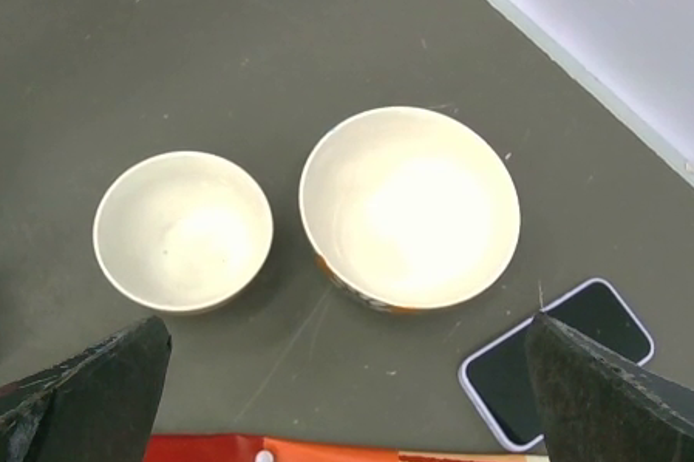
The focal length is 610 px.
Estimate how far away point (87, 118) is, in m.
0.487
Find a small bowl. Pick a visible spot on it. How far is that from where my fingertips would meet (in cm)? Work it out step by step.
Where the fingertips would meet: at (347, 331), depth ≈ 14.9 cm
Small bowl: at (183, 229), depth ≈ 44.9 cm
Ahead = object depth - fingertip depth = 44.9 - 14.9 = 30.0 cm
Right of the fingertips ≈ -13.0 cm
Down from the fingertips ≈ -3.5 cm
Distance = sqrt(ahead^2 + right^2 + down^2) = sqrt(30.0^2 + (-13.0)^2 + (-3.5)^2) = 32.9 cm
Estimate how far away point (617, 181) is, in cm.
53.8
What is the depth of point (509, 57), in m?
0.575
